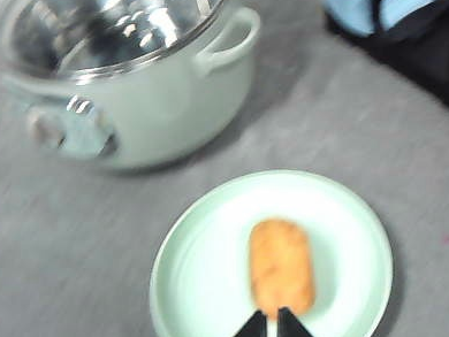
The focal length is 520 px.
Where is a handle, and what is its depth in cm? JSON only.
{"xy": [210, 60], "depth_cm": 45.4}
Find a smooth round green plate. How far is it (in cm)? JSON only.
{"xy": [203, 304], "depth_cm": 44.0}
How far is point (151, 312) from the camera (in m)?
0.450
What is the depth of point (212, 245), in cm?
47.1
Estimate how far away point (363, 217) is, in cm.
45.3
